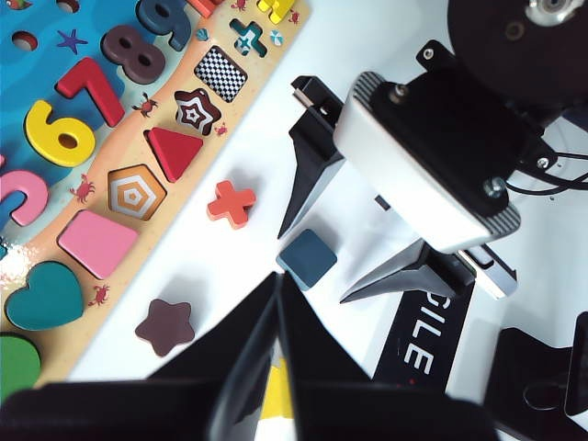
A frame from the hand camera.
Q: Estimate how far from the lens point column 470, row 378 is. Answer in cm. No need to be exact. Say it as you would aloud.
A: forty-one centimetres
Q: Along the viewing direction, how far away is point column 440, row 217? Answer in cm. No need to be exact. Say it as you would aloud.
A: fourteen centimetres
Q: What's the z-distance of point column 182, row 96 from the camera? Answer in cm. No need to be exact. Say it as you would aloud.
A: thirty-three centimetres
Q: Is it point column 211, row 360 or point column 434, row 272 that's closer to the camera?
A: point column 211, row 360
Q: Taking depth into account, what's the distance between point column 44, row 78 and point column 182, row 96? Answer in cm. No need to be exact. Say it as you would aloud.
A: nine centimetres
